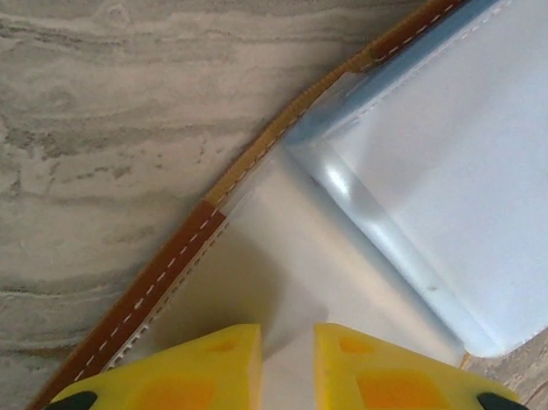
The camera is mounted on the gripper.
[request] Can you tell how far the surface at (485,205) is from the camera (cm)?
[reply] 9.7
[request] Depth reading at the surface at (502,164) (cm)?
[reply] 9.3
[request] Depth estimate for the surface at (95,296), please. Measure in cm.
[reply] 8.5
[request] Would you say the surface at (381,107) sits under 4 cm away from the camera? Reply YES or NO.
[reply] NO
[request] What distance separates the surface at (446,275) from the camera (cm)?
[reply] 10.5
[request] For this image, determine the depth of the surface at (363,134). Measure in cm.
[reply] 8.5
